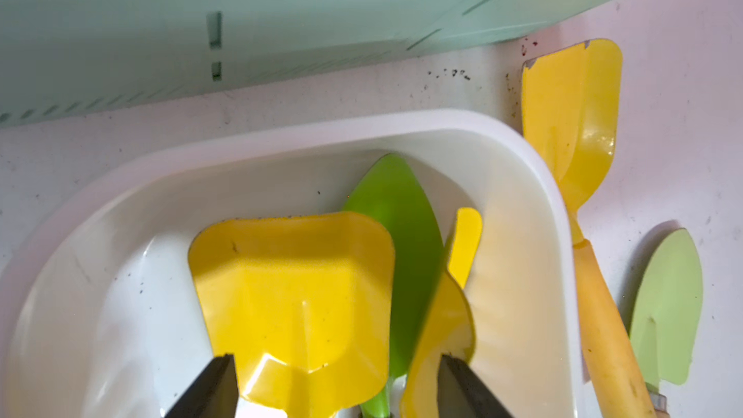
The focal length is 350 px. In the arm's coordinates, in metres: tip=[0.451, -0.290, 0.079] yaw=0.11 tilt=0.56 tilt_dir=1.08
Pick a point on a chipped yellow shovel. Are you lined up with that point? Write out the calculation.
Chipped yellow shovel: at (293, 279)
Where the gripper would land: (305, 330)
Offset right in the picture ≈ -0.005 m
Offset up in the picture ≈ 0.019 m
Picture right, in the arm's axes = (cos(yaw), sin(yaw)) = (cos(0.11), sin(0.11)) = (0.994, 0.110)
Picture up, in the arm's axes = (-sin(yaw), cos(yaw)) = (-0.110, 0.994)
Move = offset right × picture right + offset up × picture up = -0.005 × (0.994, 0.110) + 0.019 × (-0.110, 0.994) = (-0.007, 0.018) m
New position = tip + move = (0.451, -0.290) + (-0.007, 0.018) = (0.444, -0.272) m
Distance to move = √((-0.007)² + 0.018²) = 0.019 m
Lined up (within 0.02 m)? 0.019 < 0.02, so yes
